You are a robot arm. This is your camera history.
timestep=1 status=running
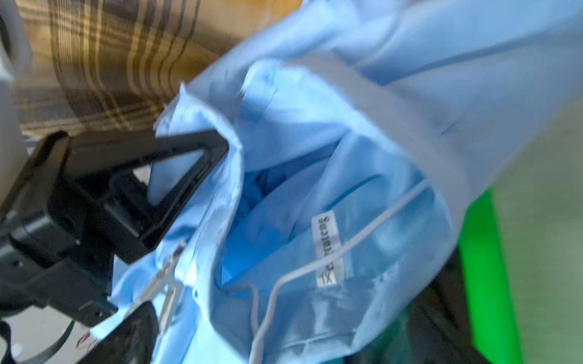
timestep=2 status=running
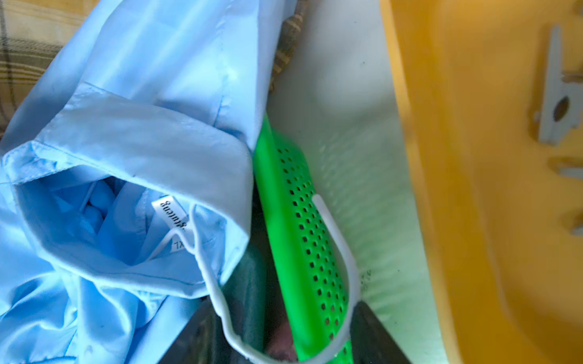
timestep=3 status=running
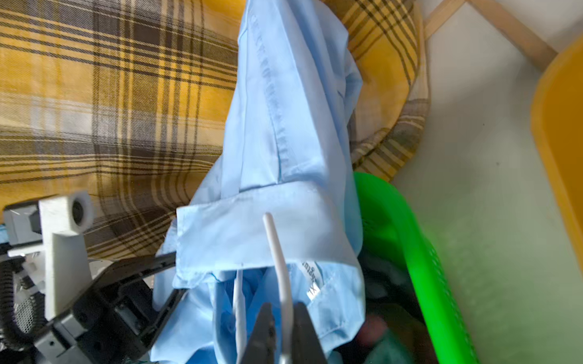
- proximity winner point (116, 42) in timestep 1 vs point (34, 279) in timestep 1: Point (34, 279) in timestep 1
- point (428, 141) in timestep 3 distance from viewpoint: 0.28 m
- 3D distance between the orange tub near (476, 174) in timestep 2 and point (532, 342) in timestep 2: 0.08 m
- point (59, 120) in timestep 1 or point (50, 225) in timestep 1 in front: Point (50, 225) in timestep 1
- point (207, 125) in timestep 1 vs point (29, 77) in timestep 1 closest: Point (207, 125) in timestep 1
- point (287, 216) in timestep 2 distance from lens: 0.13 m
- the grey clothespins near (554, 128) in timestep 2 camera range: 0.13 m
